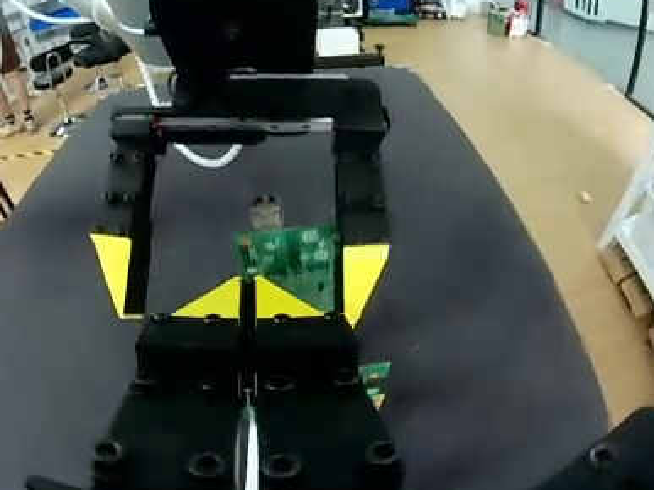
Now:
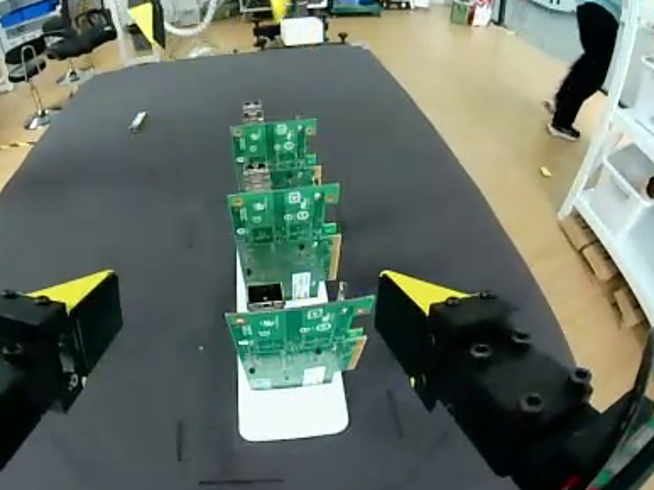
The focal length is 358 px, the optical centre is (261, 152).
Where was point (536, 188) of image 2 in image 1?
[575, 215]
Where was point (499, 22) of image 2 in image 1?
[536, 33]
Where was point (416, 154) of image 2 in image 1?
[475, 216]
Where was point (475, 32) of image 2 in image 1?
[512, 44]
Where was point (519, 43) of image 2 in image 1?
[556, 55]
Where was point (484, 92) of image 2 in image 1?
[523, 109]
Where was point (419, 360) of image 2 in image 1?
on the gripper
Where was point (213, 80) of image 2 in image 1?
hidden
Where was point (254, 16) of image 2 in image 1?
hidden
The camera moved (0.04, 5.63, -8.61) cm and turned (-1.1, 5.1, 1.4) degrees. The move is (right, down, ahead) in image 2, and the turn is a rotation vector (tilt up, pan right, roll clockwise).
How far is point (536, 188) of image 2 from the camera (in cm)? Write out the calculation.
Same point in image 1: (575, 215)
Lens distortion: too large to triangulate
Depth by eye ≈ 129.8 cm
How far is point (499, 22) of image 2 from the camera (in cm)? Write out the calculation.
Same point in image 1: (536, 33)
Lens distortion: too large to triangulate
Depth by eye ≈ 331.9 cm
